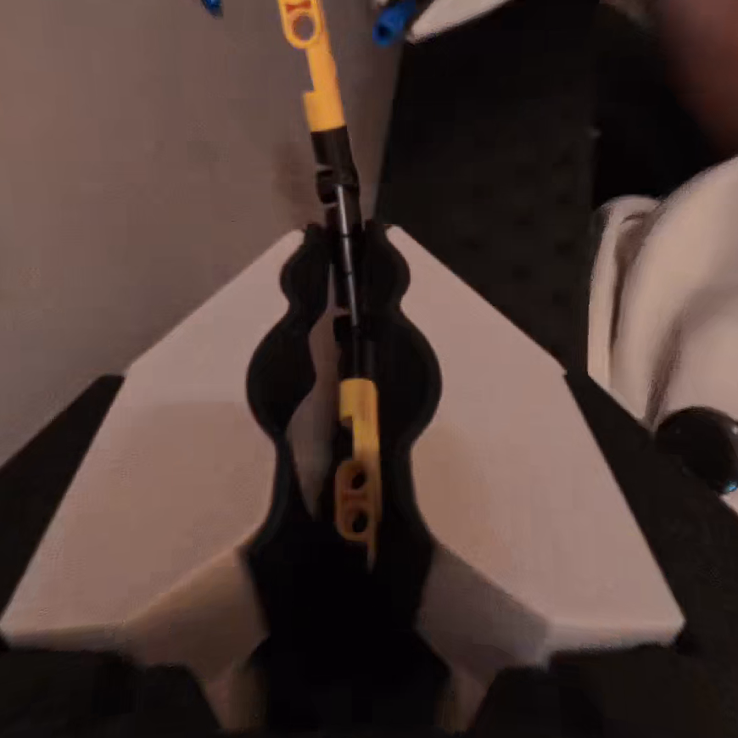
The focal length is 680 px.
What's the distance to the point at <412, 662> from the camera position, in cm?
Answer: 17.8
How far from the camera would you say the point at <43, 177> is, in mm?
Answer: 158
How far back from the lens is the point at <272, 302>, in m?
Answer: 0.110
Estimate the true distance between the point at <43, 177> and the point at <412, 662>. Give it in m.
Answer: 0.149
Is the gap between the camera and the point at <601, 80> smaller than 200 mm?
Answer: No
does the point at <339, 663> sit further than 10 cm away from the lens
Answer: Yes
